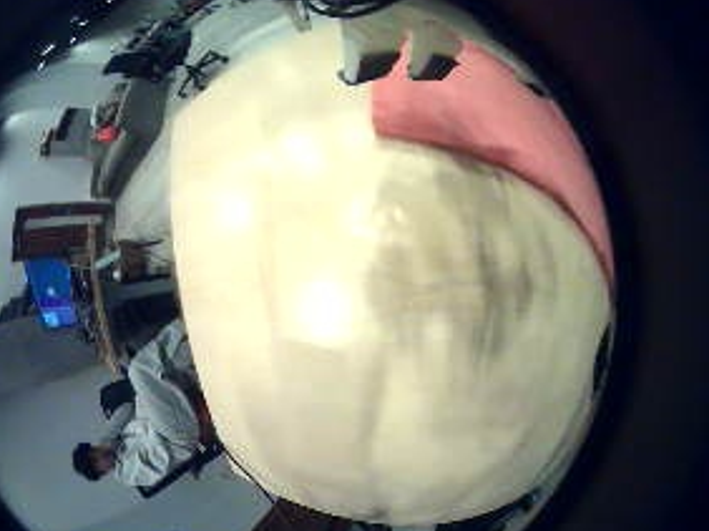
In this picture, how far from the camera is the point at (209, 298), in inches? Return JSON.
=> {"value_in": 7.2}
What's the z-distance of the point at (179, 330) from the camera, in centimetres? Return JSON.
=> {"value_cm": 57.9}
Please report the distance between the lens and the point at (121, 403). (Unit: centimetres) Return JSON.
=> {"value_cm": 34.7}
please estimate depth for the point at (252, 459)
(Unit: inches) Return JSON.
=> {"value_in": 7.3}
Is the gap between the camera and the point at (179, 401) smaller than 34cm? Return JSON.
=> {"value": false}
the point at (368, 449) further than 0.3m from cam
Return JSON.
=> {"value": false}
